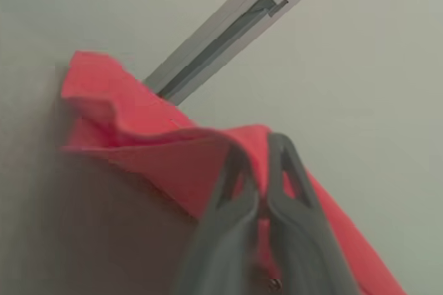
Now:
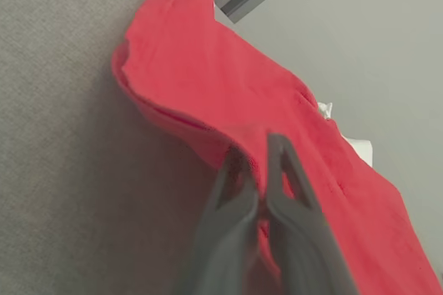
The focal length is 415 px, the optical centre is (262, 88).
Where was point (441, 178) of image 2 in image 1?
[414, 238]
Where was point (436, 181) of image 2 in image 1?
[409, 241]
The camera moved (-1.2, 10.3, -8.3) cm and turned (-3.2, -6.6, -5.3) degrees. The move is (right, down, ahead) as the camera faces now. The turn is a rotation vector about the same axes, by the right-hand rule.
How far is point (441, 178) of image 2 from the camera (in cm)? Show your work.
In image 1: (414, 238)
Lens distortion: small
With the camera's turn undone = (414, 238) rotated by (3.2, 6.6, 5.3) degrees = (453, 235)
Shift in y = 235 − 178 = 57 px
Pixels from centre = 235 − 88 = 147 px
Depth = (focal length × move down − pixels from centre × move ahead) ÷ shift = (415 × 10.3 − 147 × (-8.3)) ÷ 57 = (4274.5 − (-1220.1)) ÷ 57 = 5494.6 ÷ 57 = 96.4 cm
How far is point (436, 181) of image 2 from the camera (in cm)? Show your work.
In image 1: (409, 241)
Lens distortion: small
With the camera's turn undone = (409, 241) rotated by (3.2, 6.6, 5.3) degrees = (447, 237)
Shift in y = 237 − 181 = 56 px
Pixels from centre = 237 − 88 = 149 px
Depth = (focal length × move down − pixels from centre × move ahead) ÷ shift = (415 × 10.3 − 149 × (-8.3)) ÷ 56 = (4274.5 − (-1236.7)) ÷ 56 = 5511.2 ÷ 56 = 98.4 cm
